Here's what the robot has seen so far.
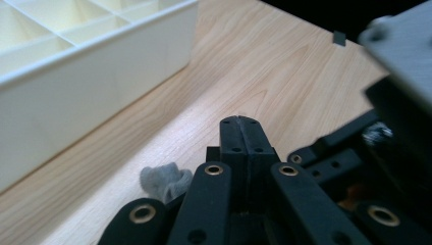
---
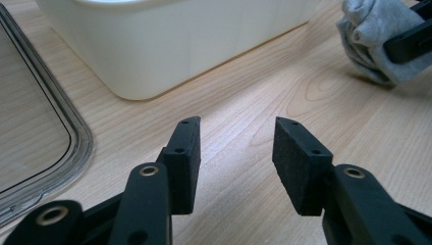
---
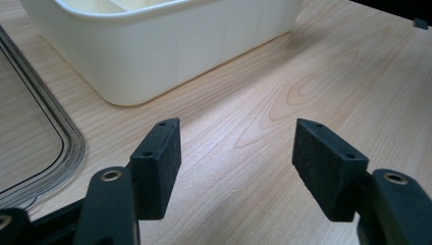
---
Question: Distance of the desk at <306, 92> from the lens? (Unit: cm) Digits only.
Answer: 22.3

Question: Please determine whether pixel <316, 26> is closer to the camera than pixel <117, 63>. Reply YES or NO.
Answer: NO

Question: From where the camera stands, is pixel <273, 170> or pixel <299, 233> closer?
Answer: pixel <299, 233>

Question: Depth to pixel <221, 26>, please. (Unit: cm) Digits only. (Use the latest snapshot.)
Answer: 19.6

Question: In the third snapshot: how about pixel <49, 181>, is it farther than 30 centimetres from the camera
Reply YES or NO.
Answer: NO

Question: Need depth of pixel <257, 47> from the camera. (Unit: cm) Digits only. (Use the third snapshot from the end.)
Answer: 31.0

